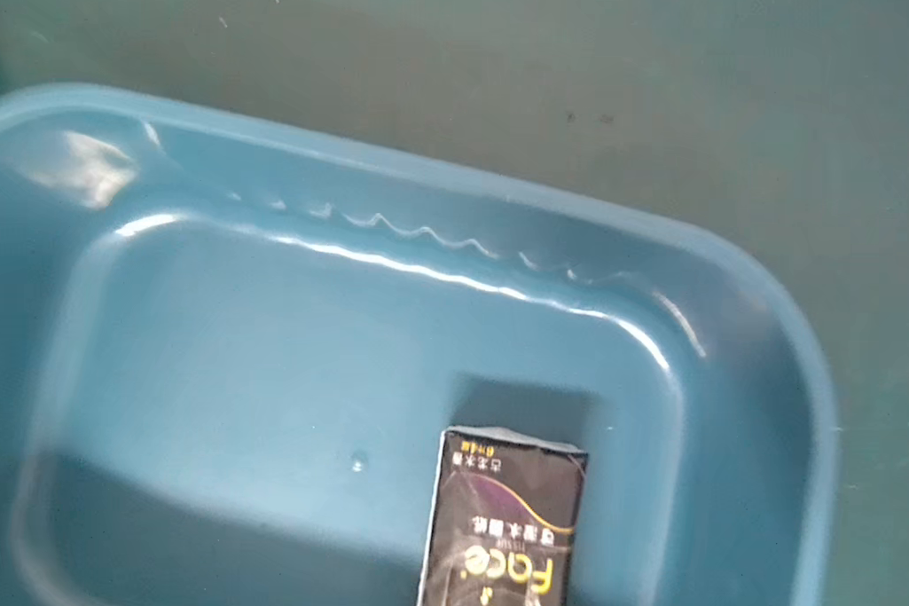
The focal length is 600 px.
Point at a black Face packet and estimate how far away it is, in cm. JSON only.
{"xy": [510, 479], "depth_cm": 18.5}
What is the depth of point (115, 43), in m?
0.23
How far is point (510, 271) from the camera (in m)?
0.22
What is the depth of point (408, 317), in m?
0.22
